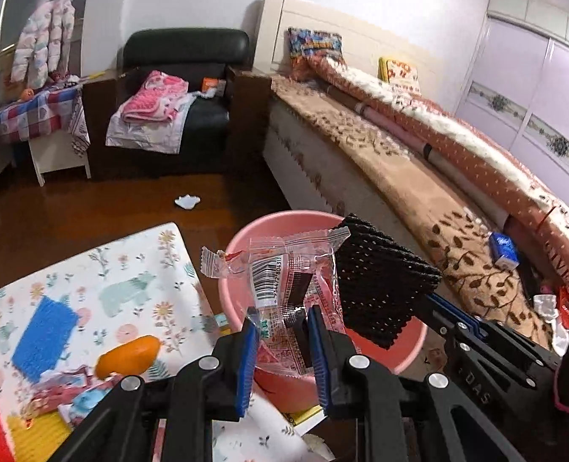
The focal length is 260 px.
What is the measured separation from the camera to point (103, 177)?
112.8cm

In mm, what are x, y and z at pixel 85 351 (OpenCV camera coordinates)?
(-188, 109, 172)

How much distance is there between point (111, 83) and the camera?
83.5cm

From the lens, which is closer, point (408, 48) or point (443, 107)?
point (408, 48)

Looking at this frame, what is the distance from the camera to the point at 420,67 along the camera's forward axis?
179.4cm

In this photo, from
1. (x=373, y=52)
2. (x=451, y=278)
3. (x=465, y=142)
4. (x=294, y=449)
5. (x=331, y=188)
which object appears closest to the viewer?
(x=294, y=449)

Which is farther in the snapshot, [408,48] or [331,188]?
[408,48]

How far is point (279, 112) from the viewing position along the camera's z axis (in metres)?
1.12

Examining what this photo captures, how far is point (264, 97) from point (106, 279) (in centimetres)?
114.3

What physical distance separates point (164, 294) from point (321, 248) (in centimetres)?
18.4

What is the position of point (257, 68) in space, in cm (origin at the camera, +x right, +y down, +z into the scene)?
(-18.0, -109.9, 150.3)

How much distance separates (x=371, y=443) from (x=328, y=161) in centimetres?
78.5

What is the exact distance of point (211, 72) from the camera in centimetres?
131.9

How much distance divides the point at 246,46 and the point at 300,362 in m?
1.82

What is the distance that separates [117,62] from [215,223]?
53.79 inches

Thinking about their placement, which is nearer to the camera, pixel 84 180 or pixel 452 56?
pixel 84 180

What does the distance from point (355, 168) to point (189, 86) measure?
1165 mm

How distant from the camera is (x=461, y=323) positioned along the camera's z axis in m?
0.13

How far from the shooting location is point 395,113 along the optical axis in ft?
2.63

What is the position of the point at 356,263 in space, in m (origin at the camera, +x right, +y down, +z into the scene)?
(0.055, 0.025, 0.191)

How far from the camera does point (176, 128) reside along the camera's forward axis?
3.435 feet

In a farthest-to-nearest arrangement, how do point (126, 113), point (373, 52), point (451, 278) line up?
point (373, 52) → point (126, 113) → point (451, 278)

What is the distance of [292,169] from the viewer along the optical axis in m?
1.02
